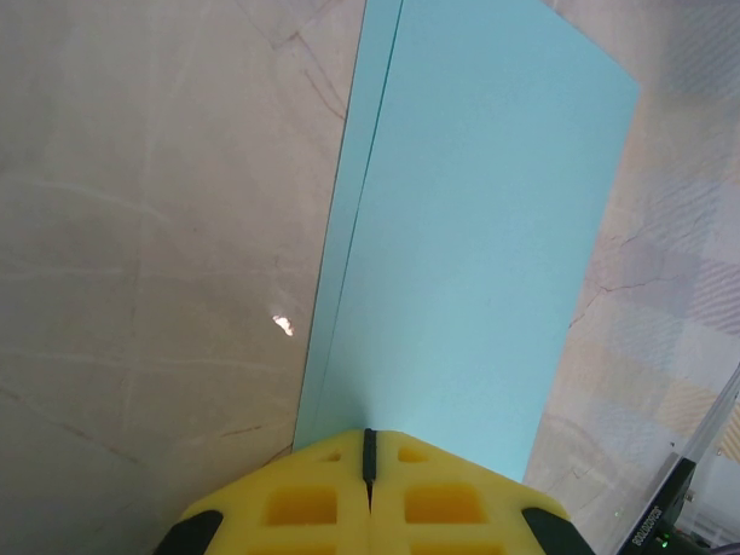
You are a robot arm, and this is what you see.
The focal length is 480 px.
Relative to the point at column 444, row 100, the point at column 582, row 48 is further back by 2.5 centimetres.
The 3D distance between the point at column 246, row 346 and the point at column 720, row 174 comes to 24.1 centimetres.
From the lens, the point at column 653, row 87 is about 13.8 centimetres away.
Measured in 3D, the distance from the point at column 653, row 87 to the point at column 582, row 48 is 4.9 centimetres.
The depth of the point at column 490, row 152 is 9.2 centimetres.
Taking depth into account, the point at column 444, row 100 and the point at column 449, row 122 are 0.4 centimetres apart.
